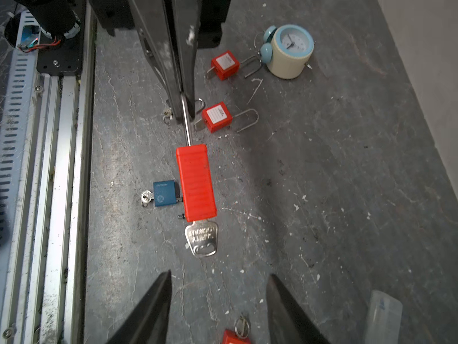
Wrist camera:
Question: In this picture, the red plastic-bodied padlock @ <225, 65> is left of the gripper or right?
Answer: Right for the red plastic-bodied padlock @ <225, 65>.

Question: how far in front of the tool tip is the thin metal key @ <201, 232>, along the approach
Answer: That'd be 39 mm.

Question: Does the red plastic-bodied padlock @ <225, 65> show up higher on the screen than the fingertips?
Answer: Yes.

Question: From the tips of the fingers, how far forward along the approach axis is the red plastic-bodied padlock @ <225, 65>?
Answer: 370 mm along the approach axis.

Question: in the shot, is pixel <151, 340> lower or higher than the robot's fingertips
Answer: Pixel <151, 340> is lower in the shot.

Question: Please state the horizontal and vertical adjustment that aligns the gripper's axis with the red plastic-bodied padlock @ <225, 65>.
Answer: It's 19 mm right and 90 mm up.

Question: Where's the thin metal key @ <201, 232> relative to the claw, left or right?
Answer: My answer: left.

